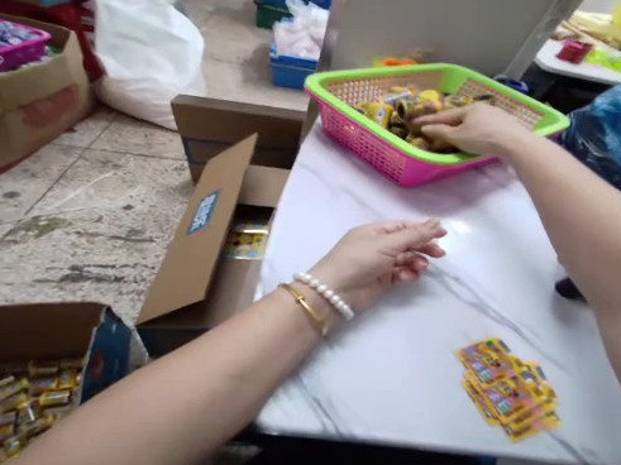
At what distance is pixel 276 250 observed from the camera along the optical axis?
1.346 ft

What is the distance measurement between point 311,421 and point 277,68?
6.119ft

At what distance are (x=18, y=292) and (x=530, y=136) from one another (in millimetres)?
1259

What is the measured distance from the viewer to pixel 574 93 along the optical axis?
1.069m

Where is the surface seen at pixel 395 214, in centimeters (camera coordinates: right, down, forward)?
(10.3, -2.8, 48.2)

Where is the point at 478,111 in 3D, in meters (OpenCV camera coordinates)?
(0.175, -0.167, 0.394)

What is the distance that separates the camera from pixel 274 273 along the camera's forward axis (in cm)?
39.1

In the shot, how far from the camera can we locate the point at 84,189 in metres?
1.355

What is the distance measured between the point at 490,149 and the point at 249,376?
1.079 ft

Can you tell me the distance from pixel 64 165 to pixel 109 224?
0.380 metres

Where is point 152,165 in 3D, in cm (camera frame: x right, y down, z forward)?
(-53.4, -31.2, 145.9)

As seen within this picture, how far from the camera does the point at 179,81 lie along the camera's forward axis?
1.489 meters

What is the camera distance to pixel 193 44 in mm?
1534

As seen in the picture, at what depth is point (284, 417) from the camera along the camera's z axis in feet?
1.033

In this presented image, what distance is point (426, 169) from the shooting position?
1.512ft

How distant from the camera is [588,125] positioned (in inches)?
21.83

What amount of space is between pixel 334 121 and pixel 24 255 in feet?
3.515

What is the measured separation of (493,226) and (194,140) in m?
0.854
